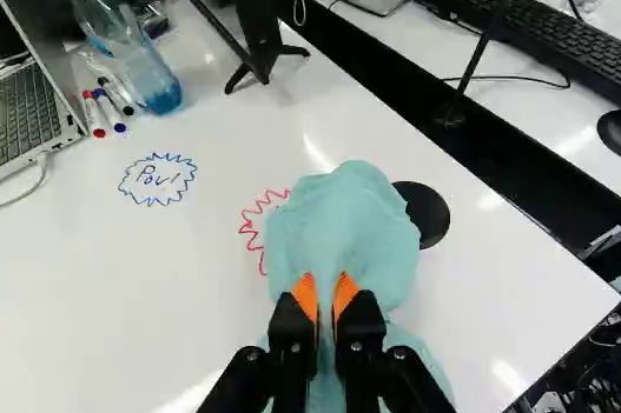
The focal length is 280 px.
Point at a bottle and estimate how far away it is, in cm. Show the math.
Position in the image: (107, 20)
Opposite edges: (89, 39), (131, 11)
Span in pixels = √((131 − 89)² + (39 − 11)²) = 50 px
Physical span ≈ 6.4 cm
Depth = focal length × physical span ÷ span in pixels = 280 × 6.4 ÷ 50 = 35.8 cm
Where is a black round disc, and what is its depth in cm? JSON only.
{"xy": [427, 211], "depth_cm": 31.4}
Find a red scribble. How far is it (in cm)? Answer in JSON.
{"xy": [262, 200], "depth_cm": 34.7}
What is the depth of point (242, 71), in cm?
42.9
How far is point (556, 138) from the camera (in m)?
0.33
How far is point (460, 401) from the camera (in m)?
0.23
